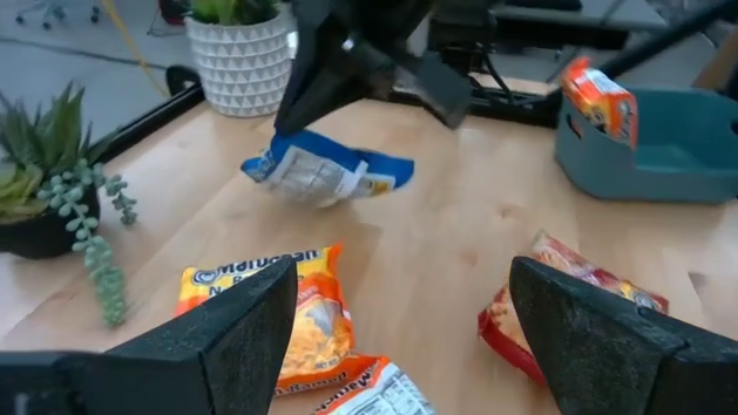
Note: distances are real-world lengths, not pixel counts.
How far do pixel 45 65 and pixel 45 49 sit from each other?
1.280 feet

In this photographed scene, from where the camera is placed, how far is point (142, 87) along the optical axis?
268.8cm

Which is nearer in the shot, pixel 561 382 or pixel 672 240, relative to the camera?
pixel 561 382

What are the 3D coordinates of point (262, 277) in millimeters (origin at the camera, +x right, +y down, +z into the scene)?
(-25, 16, 89)

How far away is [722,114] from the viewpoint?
0.449 metres

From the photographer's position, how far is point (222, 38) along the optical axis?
47.9 centimetres

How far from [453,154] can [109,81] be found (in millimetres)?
3144

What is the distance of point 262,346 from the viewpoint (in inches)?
3.17

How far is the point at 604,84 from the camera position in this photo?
1.239 ft

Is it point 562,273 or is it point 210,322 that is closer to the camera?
point 210,322

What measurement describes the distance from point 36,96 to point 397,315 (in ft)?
10.686

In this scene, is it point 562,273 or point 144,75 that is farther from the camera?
point 144,75

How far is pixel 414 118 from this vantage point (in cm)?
56.2

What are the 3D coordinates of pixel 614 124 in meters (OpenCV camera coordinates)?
(0.238, -0.080, 0.367)

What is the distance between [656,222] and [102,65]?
3.718m

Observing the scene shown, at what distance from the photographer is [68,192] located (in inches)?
12.22

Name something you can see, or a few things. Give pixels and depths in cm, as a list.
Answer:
- blue packet (326, 174): 30.9 cm

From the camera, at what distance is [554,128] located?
54.8cm
